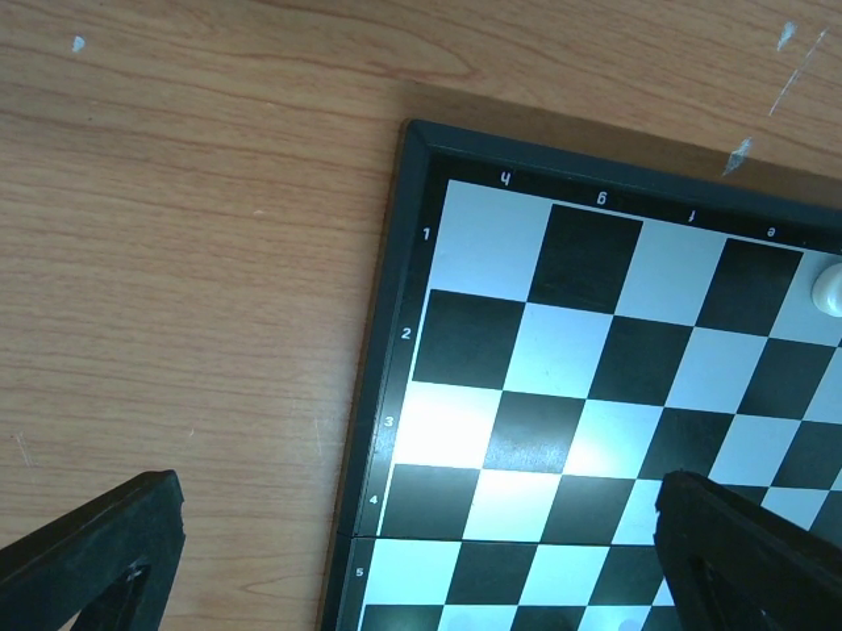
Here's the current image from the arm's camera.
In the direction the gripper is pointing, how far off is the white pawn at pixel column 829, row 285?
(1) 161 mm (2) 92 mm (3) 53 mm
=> (2)
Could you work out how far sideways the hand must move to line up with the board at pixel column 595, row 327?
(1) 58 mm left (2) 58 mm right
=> (2)
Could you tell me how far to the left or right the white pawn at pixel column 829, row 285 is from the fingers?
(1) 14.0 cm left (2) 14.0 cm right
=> (2)
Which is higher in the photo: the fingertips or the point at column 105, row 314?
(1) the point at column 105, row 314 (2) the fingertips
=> (1)
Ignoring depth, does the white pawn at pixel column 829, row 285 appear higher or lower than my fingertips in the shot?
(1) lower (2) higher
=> (2)
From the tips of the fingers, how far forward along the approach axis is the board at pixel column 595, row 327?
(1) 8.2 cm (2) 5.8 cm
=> (1)
